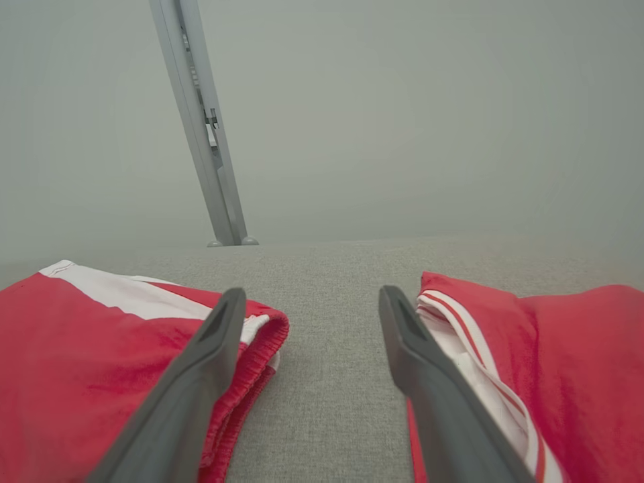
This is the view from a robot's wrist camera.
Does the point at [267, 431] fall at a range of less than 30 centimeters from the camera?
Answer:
Yep
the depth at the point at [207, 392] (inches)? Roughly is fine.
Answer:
Approx. 3 inches
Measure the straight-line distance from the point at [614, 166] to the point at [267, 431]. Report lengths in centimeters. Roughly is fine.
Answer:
Approx. 77 centimeters
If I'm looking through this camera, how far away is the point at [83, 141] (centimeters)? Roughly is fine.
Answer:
Approx. 68 centimeters
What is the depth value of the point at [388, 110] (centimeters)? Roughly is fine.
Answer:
Approx. 63 centimeters
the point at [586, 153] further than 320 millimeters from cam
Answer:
Yep
